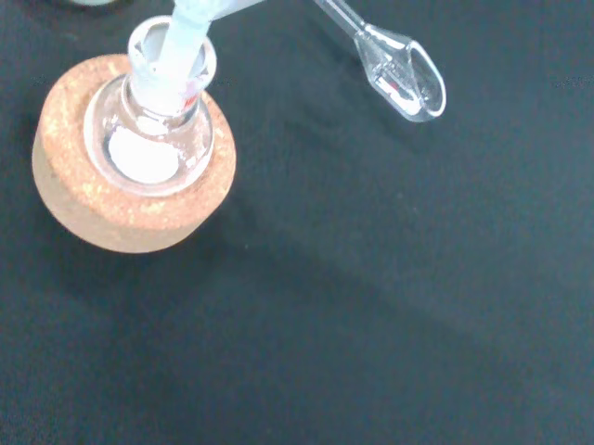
| the pale funnel stem at 187,28 depth estimate | 17.5 cm |
| distance between the surface at 213,81 and the pale funnel stem at 187,28 | 12.2 cm |
| 3D distance between the surface at 484,137 and the surface at 372,107 | 9.8 cm |
| the surface at 484,137 z-depth | 40.0 cm |
